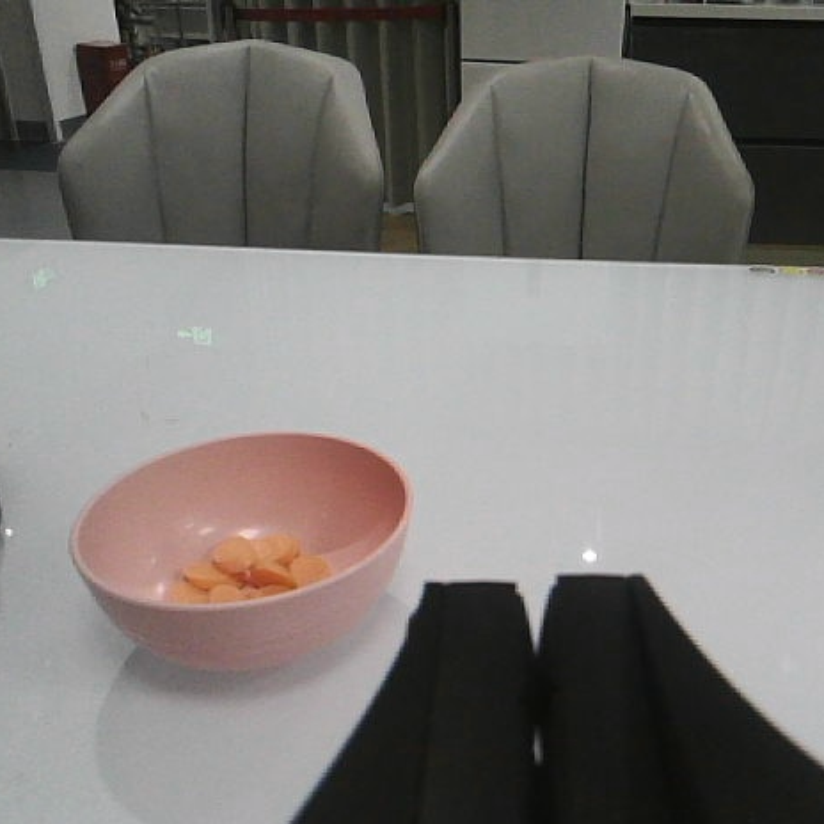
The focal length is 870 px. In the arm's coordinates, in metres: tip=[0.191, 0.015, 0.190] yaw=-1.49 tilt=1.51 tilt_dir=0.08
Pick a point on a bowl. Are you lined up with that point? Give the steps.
Bowl: pixel (325, 489)
Spot straight below the gripper: (537, 645)
Gap right in the image ≈ -0.101 m
Gap up in the image ≈ 0.275 m
Image right, in the arm's axes = (cos(yaw), sin(yaw)) = (cos(-1.49), sin(-1.49)) = (0.081, -0.997)
Image up, in the arm's axes = (-sin(yaw), cos(yaw)) = (0.997, 0.081)
Move = gap right × image right + gap up × image up = -0.101 × (0.081, -0.997) + 0.275 × (0.997, 0.081) = (0.266, 0.123) m
Target = tip + move = (0.191, 0.015) + (0.266, 0.123) = (0.457, 0.138) m
Distance to move = √(0.266² + 0.123²) = 0.293 m
Lined up (within 0.02 m)? 0.293 ≥ 0.02, so no
